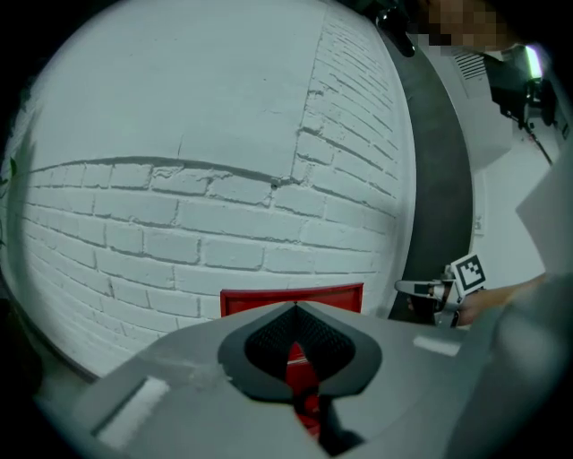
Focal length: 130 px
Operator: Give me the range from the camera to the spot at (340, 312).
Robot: Approx. 8.6 cm
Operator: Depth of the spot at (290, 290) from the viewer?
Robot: Approx. 27.7 cm
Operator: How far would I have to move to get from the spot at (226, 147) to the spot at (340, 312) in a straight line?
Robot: Approx. 28.9 cm
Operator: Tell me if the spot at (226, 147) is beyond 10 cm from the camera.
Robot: Yes
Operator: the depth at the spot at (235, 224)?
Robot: Approx. 23.8 cm
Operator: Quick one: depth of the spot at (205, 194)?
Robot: Approx. 21.6 cm
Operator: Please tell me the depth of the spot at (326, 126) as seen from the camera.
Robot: Approx. 27.2 cm
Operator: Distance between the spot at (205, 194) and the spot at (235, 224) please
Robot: Approx. 7.7 cm
